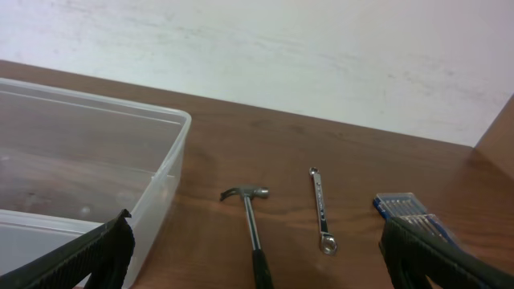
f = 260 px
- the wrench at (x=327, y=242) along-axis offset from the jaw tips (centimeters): 16.4
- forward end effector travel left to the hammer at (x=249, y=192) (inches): 9.0
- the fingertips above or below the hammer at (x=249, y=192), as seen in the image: below
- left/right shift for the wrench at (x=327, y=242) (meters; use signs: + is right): +0.086
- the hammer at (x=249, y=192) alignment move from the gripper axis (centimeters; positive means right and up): (-0.9, -13.9)
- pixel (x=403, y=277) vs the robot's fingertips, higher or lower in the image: lower
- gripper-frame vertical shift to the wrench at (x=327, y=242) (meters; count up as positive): -0.167
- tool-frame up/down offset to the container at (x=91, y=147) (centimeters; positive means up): -7.7
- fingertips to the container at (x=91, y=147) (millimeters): 334
